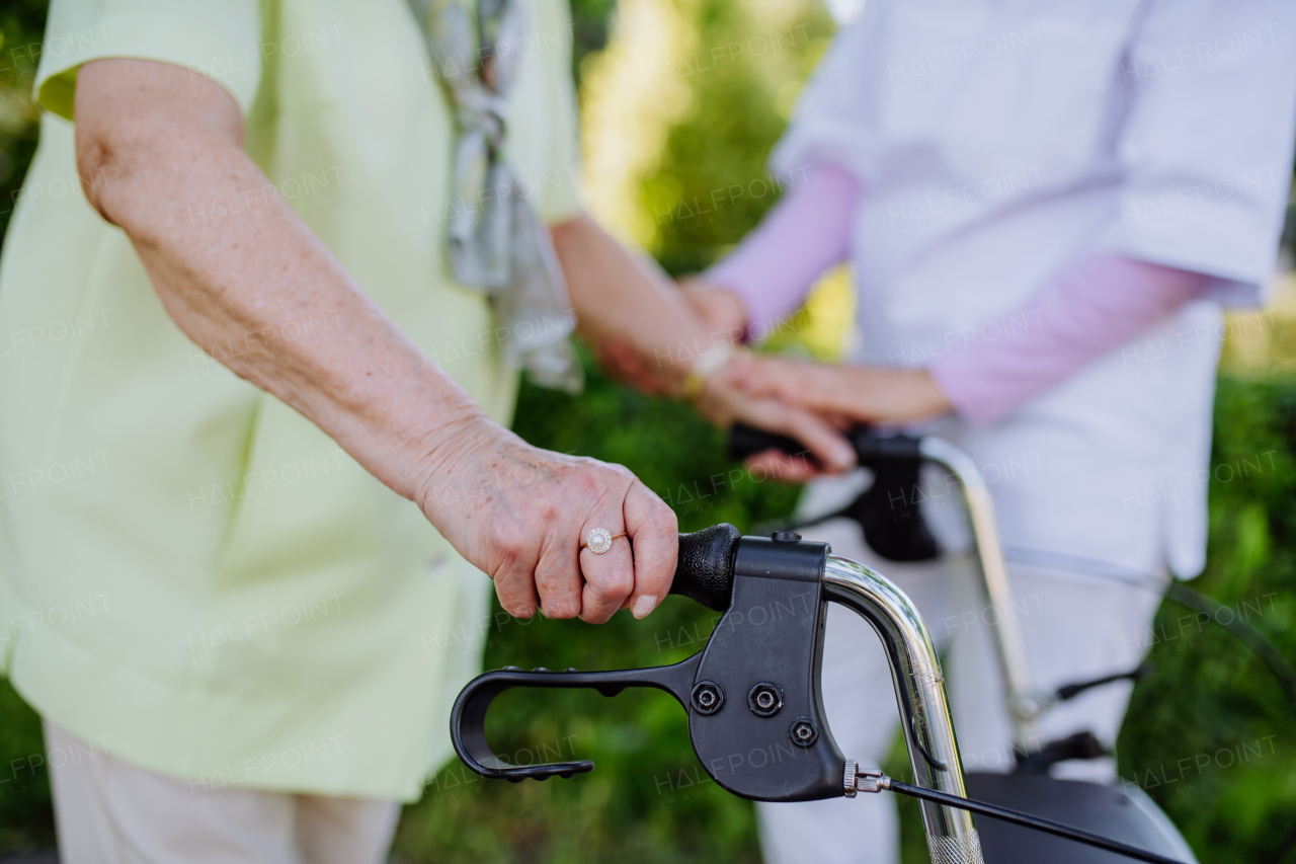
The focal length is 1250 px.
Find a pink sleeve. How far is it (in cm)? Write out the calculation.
Location: (1063, 333)
Edge pixels: (949, 398), (1203, 273)
Apparent size = sqrt((1203 - 949)^2 + (398 - 273)^2) = 283 px
Real size ≈ 21.8 cm
Depth = focal length * real size / apparent size = 1250 * 21.8 / 283 = 96.3 cm
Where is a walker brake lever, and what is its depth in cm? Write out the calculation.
Location: (722, 678)
Edge pixels: (458, 748), (819, 642)
Apparent size = sqrt((819 - 458)^2 + (748 - 642)^2) = 376 px
Real size ≈ 18.1 cm
Depth = focal length * real size / apparent size = 1250 * 18.1 / 376 = 60.2 cm
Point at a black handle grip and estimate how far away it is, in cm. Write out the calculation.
Location: (856, 436)
Edge pixels: (729, 442), (920, 452)
Apparent size = sqrt((920 - 729)^2 + (452 - 442)^2) = 191 px
Real size ≈ 15.3 cm
Depth = focal length * real size / apparent size = 1250 * 15.3 / 191 = 100.1 cm
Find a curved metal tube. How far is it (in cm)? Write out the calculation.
Location: (994, 590)
Edge pixels: (948, 442), (1038, 748)
Apparent size = sqrt((1038 - 948)^2 + (748 - 442)^2) = 319 px
Real size ≈ 23.7 cm
Depth = focal length * real size / apparent size = 1250 * 23.7 / 319 = 92.9 cm
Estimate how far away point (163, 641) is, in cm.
76.7
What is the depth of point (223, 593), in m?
0.785
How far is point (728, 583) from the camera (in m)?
0.613
